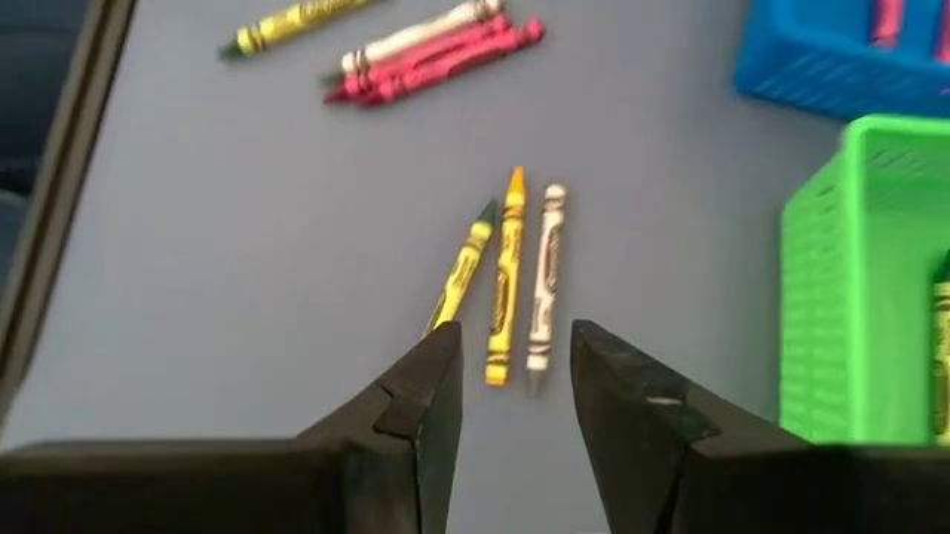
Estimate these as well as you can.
If one arm comes in from the left edge of the photo and another from the right, which arm is nearer to the green tray at x=849, y=304, left or right?
=> right
For someone standing in front of the camera and facing it, is the green tray at x=849, y=304 to their right or left?
=> left
